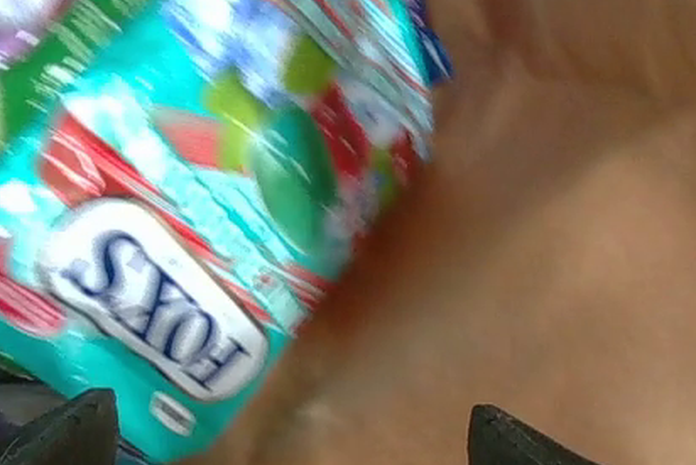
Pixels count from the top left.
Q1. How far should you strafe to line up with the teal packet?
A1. left: 39 millimeters

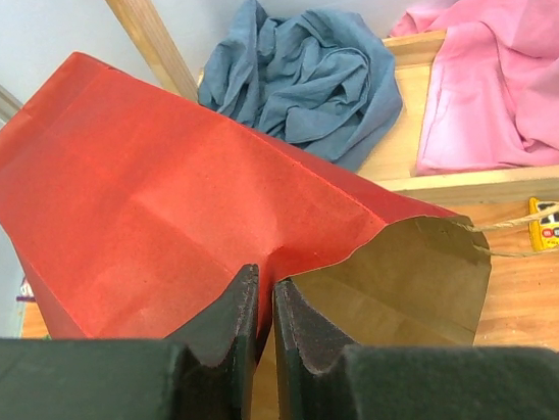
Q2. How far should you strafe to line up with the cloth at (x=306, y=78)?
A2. right: 41 millimeters

